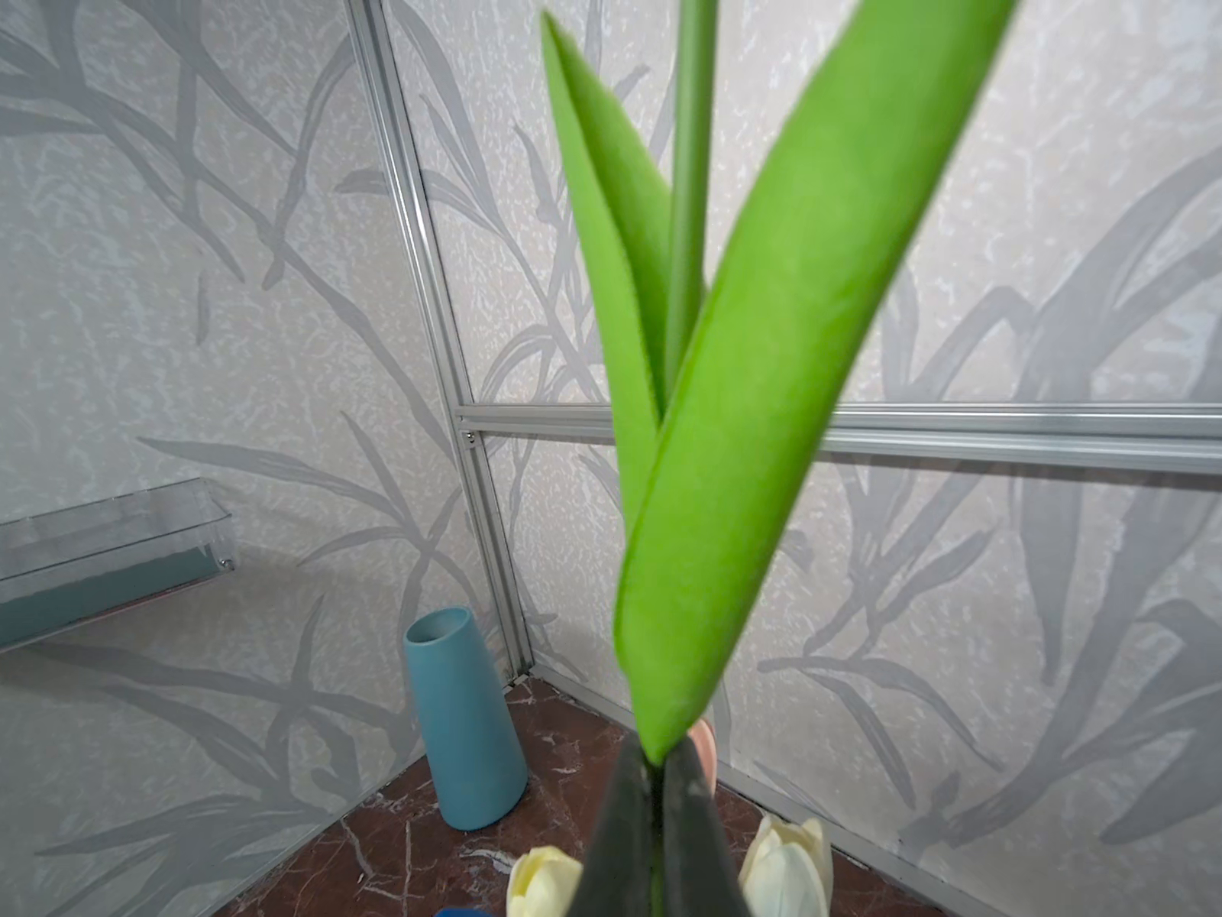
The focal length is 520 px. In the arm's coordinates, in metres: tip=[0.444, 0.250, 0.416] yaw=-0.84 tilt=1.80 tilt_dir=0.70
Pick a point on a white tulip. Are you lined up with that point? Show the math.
White tulip: pixel (544, 873)
Spot straight below the gripper: (644, 756)
Offset right in the picture ≈ -0.043 m
Offset up in the picture ≈ 0.049 m (measured in the arm's xy plane; from this camera angle, the point appears below the landing spot)
Picture right, in the arm's axes = (cos(yaw), sin(yaw)) = (cos(-0.84), sin(-0.84)) = (0.667, -0.745)
Picture up, in the arm's axes = (-sin(yaw), cos(yaw)) = (0.745, 0.667)
Move = offset right · picture right + offset up · picture up = -0.043 · (0.667, -0.745) + 0.049 · (0.745, 0.667) = (0.008, 0.065) m
Goal = tip + move = (0.444, 0.250) + (0.008, 0.065) = (0.452, 0.315) m
Distance to move = √(0.008² + 0.065²) = 0.065 m
Lined up (within 0.02 m)? 0.065 ≥ 0.02, so no
